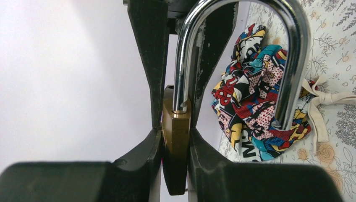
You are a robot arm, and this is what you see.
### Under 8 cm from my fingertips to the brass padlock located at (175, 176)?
Yes.

